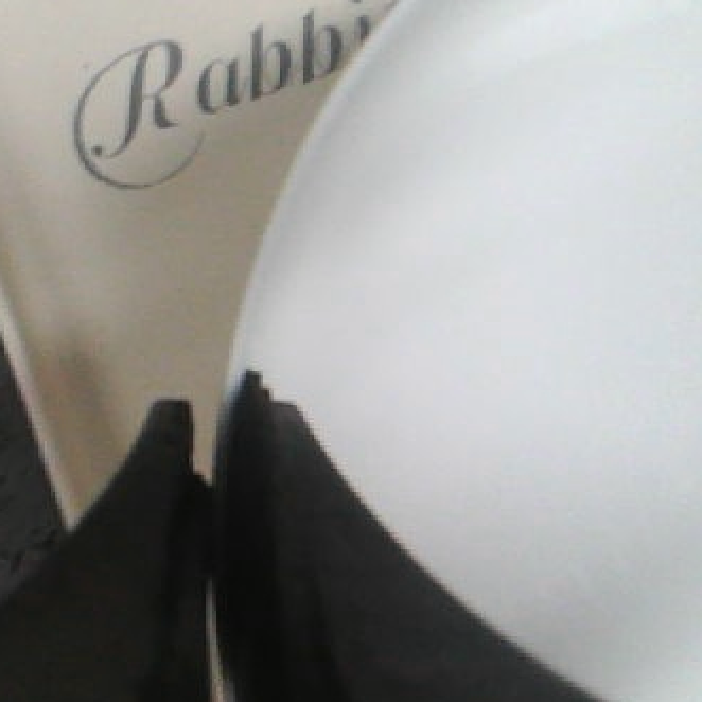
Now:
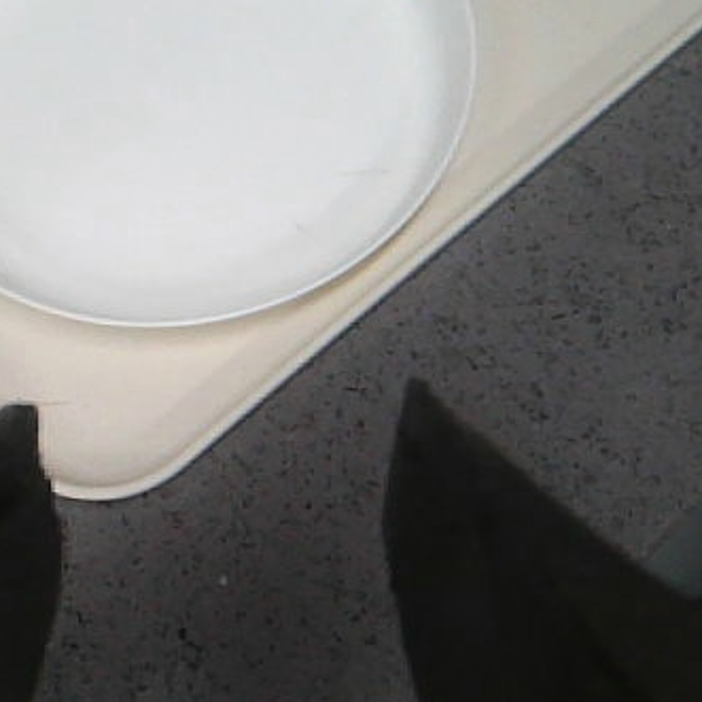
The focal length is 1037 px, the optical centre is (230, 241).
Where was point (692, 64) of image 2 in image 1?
out of view
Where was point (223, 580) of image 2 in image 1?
out of view
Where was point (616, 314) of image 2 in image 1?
out of view
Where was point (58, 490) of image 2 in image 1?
out of view
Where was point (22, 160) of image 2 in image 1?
hidden
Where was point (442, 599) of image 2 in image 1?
on the gripper
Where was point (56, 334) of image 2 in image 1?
out of view
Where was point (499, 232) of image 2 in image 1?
out of view
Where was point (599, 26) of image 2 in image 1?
out of view
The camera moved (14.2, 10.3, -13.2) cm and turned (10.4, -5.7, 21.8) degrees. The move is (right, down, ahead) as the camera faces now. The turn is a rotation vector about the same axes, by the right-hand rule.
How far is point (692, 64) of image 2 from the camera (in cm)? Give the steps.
Same point in image 1: out of view, so can't triangulate
Depth ≈ 32.6 cm
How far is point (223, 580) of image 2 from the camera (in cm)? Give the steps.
Same point in image 1: out of view, so can't triangulate
Depth ≈ 26.8 cm
